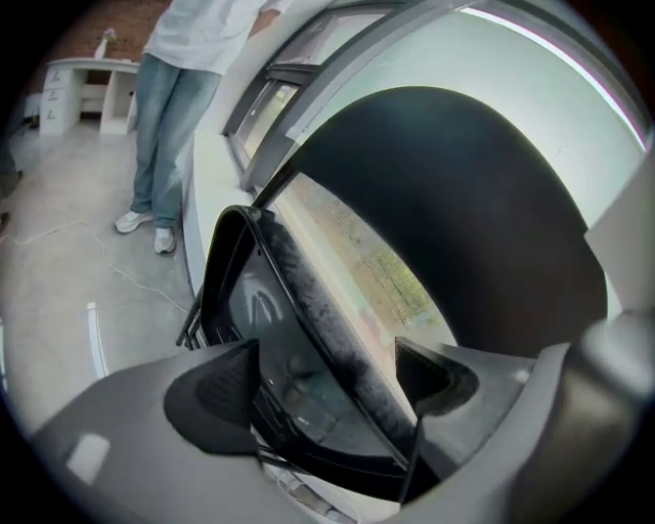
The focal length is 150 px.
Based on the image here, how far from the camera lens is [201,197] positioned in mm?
477

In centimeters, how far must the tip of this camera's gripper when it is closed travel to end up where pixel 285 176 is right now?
18.0

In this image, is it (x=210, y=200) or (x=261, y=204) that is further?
(x=210, y=200)

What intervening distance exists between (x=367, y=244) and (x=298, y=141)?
1.850ft

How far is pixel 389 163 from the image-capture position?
13.5 cm

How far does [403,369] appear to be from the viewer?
8.8 centimetres

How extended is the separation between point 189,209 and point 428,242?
80.9 centimetres

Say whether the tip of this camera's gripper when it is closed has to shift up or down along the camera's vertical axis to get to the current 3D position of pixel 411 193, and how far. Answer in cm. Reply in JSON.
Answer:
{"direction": "up", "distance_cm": 12.0}

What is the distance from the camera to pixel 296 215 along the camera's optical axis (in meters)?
0.701

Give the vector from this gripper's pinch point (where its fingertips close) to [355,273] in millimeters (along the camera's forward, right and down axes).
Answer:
(489, 96, -10)

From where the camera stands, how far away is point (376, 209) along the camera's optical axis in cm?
15.1

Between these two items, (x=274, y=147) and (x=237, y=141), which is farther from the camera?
(x=237, y=141)

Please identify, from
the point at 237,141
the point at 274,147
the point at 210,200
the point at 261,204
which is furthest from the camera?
the point at 237,141

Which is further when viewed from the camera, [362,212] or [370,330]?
[370,330]

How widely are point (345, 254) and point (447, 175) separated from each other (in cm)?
49.1

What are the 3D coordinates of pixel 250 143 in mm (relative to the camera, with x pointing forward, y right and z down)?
(954, -614, -931)

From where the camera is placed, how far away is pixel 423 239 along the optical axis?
135 millimetres

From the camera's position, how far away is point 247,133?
982 mm

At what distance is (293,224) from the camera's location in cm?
71.3

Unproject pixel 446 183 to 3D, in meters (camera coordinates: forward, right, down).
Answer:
(0.116, 0.111, -0.075)

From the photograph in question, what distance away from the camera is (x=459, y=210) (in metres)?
0.115

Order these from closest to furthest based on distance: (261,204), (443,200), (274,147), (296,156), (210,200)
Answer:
1. (443,200)
2. (296,156)
3. (261,204)
4. (210,200)
5. (274,147)

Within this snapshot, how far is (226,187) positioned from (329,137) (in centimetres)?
70.8

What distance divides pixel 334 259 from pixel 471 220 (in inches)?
20.89

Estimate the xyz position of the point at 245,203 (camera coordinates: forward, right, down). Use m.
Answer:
(0.642, -0.390, -0.278)

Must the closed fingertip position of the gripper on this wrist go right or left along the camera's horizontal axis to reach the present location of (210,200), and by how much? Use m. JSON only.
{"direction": "left", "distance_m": 0.482}

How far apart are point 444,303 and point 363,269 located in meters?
0.445
